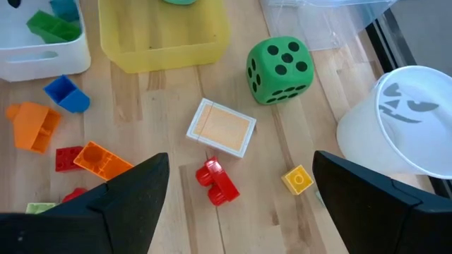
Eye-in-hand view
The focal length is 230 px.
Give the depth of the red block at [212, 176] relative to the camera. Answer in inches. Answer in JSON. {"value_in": 12.4}
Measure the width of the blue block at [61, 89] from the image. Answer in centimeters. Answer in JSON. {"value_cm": 3.3}
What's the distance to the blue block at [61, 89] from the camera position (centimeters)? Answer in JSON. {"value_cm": 31.2}
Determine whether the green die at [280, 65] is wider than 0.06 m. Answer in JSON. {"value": true}
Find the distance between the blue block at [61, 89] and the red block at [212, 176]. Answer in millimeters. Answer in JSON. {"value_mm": 239}
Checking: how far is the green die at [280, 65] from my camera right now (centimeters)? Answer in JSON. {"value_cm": 32.0}
